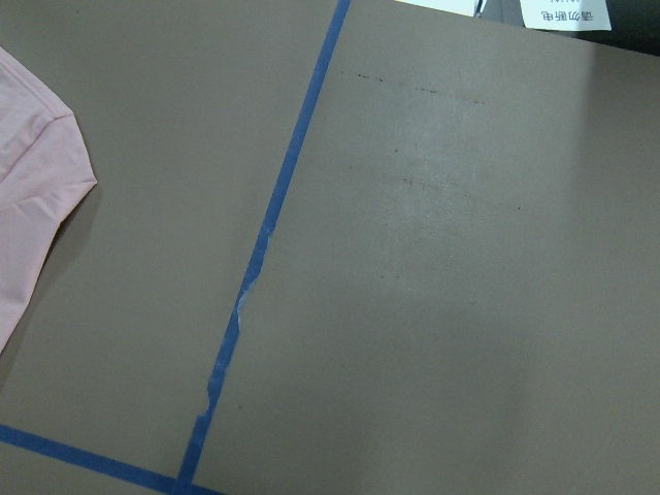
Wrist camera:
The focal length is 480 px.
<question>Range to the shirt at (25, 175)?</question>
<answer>Somewhere near 36.6 centimeters.</answer>
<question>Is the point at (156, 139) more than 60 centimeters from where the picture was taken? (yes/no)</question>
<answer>no</answer>
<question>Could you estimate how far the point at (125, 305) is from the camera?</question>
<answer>Close to 33.9 centimeters.</answer>
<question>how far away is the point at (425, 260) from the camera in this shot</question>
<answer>It's roughly 34.5 centimeters from the lens.</answer>
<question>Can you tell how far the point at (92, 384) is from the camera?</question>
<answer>Estimated at 32.4 centimeters.</answer>
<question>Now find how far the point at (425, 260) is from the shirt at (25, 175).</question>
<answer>Around 31.1 centimeters.</answer>
